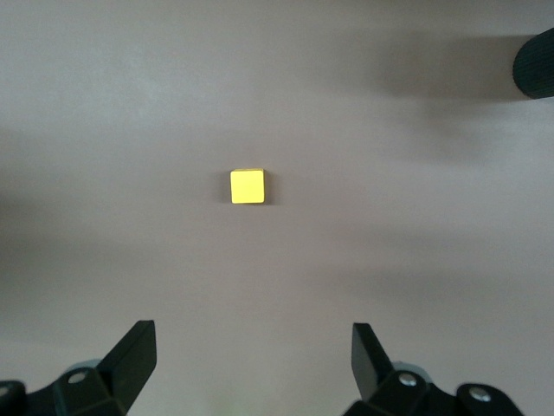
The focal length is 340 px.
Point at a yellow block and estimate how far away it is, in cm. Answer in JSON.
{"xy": [247, 181], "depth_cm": 51.1}
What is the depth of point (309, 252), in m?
0.582
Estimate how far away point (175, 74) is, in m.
0.533
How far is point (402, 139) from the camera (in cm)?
54.4
